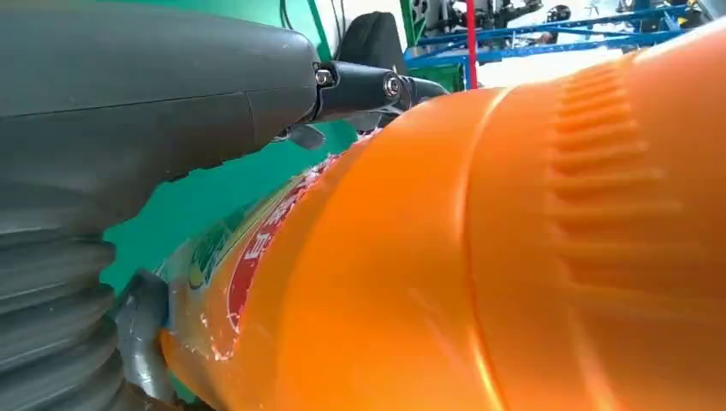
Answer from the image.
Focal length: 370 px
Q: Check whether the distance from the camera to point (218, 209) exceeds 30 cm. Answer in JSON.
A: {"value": true}
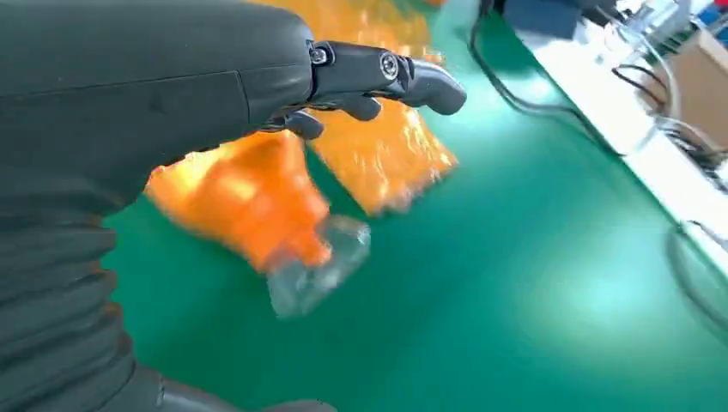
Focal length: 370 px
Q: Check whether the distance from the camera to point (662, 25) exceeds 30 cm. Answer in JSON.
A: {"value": true}
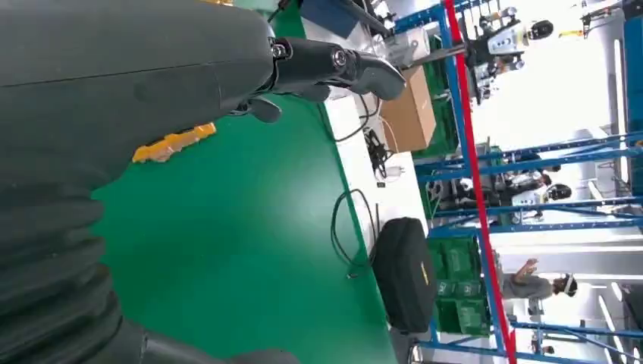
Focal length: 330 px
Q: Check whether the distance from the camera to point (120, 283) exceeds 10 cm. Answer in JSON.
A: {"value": true}
